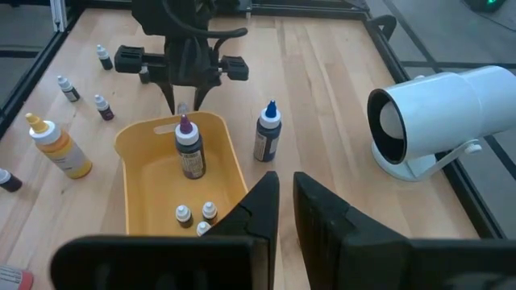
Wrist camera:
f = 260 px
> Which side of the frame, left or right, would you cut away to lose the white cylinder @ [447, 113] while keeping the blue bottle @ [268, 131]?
right
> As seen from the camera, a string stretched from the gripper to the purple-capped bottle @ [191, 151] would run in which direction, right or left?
left
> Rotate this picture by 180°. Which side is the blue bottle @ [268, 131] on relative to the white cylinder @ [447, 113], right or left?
right
